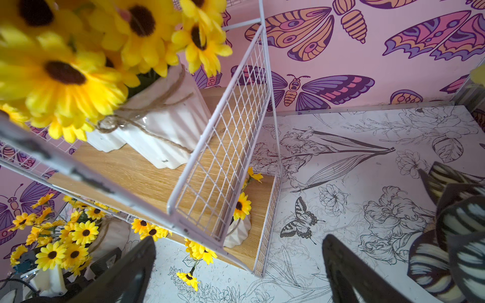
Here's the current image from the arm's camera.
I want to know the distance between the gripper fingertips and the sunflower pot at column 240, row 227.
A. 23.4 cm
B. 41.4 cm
A

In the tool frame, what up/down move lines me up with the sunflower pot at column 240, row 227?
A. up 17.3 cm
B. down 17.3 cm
B

